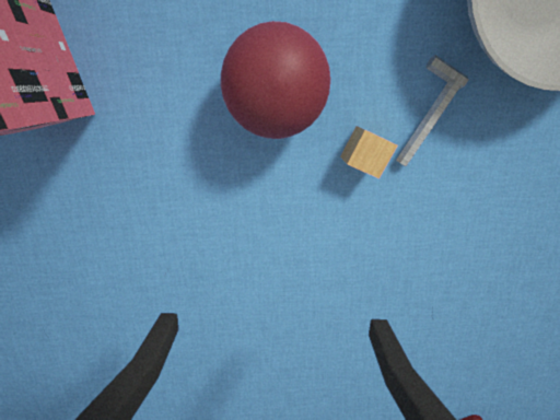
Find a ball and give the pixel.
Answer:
[276,80]

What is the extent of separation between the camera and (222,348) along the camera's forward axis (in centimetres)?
32.0

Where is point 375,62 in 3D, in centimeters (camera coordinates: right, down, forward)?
(6.7, -10.2, 24.0)

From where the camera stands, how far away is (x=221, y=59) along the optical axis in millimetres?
237

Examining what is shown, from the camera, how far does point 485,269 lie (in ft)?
0.984

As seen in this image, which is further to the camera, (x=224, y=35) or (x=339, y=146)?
(x=339, y=146)

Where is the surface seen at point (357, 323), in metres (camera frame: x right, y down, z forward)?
(0.070, 0.103, 0.315)

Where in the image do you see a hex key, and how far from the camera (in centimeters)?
(438, 107), 24.4 centimeters

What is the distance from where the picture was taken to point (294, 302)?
306 mm

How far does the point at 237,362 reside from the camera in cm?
32.7

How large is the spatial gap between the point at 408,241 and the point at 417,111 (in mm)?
105

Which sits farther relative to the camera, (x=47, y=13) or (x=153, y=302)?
(x=153, y=302)

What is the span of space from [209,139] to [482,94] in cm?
20.1

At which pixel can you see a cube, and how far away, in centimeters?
(368, 152), 23.6 centimeters

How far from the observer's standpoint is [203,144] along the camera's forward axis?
0.840 ft

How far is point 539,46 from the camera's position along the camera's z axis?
0.233 metres

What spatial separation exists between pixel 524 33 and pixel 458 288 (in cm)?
20.2

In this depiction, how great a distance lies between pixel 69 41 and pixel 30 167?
98 millimetres

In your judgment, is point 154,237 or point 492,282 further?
point 492,282

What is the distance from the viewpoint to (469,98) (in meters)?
0.250
